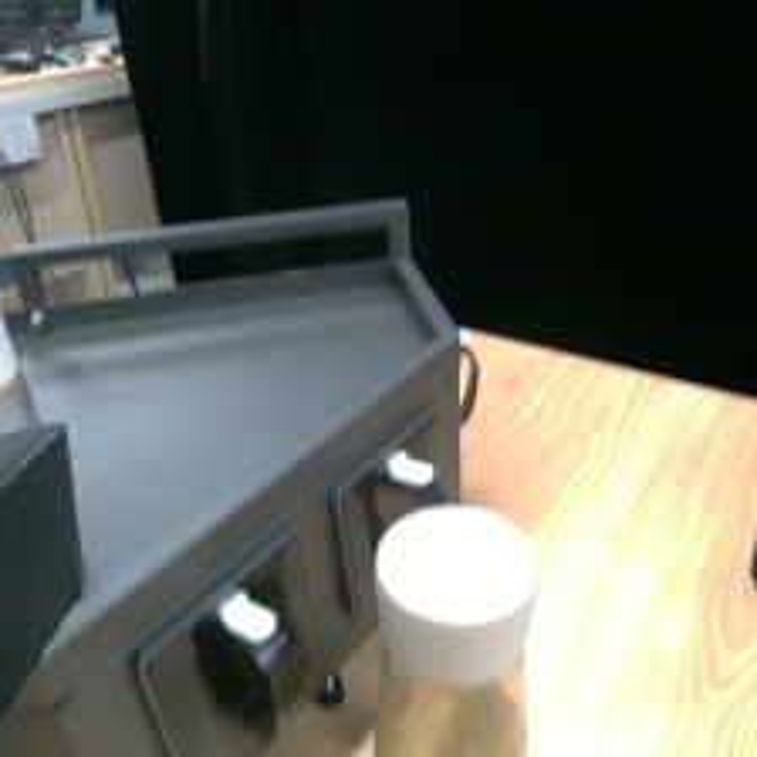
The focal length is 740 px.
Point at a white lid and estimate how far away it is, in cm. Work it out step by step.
Pixel: (454, 552)
Endpoints: (456, 505), (456, 684)
Span in the image = 684 − 505 = 179 px
Actual span ≈ 6.6 cm
Distance from the camera = focal length × actual span / span in the image = 740 × 6.6 / 179 = 27.3 cm
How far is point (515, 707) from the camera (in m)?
0.274
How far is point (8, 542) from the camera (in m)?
0.079
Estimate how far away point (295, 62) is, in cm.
140.2
